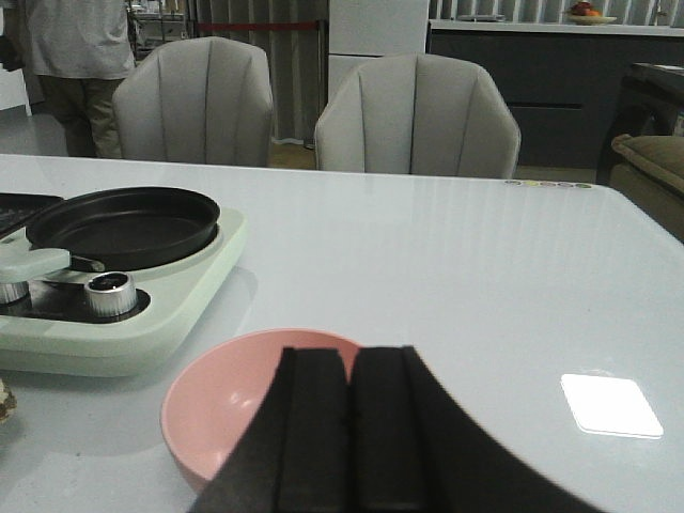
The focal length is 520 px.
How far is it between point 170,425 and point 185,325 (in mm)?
120

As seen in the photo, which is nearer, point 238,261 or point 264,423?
point 264,423

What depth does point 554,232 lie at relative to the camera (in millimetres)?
690

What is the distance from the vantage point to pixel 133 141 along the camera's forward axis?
1601 millimetres

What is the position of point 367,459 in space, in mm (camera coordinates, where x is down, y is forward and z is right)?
(32, 80, 4)

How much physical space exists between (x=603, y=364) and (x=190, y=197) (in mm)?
419

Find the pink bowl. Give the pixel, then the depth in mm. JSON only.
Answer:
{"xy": [230, 401], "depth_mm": 341}

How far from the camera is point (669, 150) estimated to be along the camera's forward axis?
142.3 centimetres

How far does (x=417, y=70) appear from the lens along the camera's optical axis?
133.8 cm

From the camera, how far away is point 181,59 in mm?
1610

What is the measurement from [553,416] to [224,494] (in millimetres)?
366

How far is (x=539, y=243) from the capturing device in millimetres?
657

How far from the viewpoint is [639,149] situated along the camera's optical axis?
1.52m

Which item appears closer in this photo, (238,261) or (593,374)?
(593,374)

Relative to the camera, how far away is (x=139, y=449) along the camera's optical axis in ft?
1.13

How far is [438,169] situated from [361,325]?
0.93 m

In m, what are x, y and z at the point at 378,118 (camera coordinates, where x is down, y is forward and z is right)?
(-0.317, 1.326, 0.100)

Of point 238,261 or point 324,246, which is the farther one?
point 324,246
